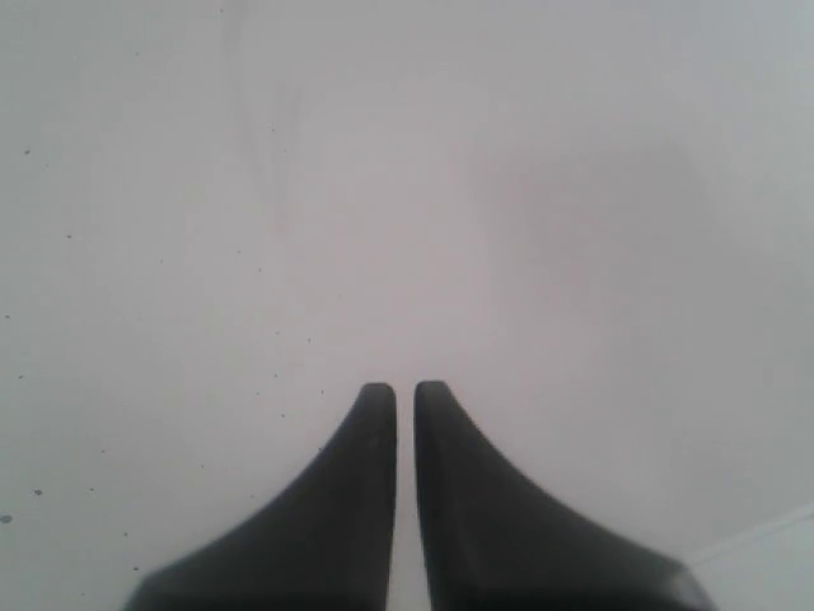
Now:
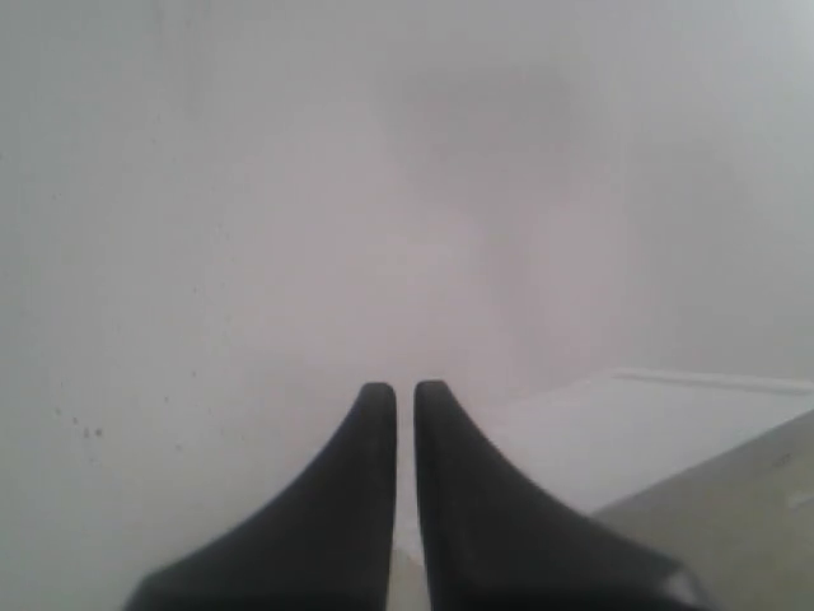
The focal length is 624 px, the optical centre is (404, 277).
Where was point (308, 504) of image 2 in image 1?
on the gripper
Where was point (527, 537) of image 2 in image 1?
on the gripper
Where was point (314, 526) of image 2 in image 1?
on the gripper
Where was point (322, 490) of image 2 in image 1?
on the gripper
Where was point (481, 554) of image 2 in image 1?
on the gripper
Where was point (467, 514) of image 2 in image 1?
on the gripper
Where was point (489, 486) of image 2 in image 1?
on the gripper
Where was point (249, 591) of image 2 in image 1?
on the gripper
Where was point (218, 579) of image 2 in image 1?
on the gripper
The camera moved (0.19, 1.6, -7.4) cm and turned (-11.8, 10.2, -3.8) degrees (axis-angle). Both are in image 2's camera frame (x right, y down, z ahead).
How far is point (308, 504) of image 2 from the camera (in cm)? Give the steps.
Match in image 1: it moves with the camera, so can't triangulate
Depth by eye ≈ 7.3 cm
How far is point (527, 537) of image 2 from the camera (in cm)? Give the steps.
Match in image 1: it moves with the camera, so can't triangulate
Depth by eye ≈ 6.0 cm
